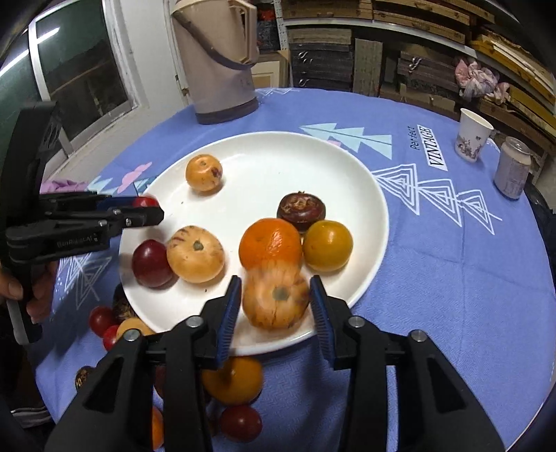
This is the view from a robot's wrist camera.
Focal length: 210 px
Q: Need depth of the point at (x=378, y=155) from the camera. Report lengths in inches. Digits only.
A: 10.6
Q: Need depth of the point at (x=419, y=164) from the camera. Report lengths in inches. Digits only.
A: 9.8
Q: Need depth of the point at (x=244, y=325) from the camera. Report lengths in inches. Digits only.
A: 5.5
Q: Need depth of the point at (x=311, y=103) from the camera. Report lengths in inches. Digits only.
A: 16.8
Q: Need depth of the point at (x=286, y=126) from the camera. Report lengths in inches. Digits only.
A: 14.0
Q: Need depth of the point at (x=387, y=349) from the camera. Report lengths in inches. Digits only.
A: 2.5
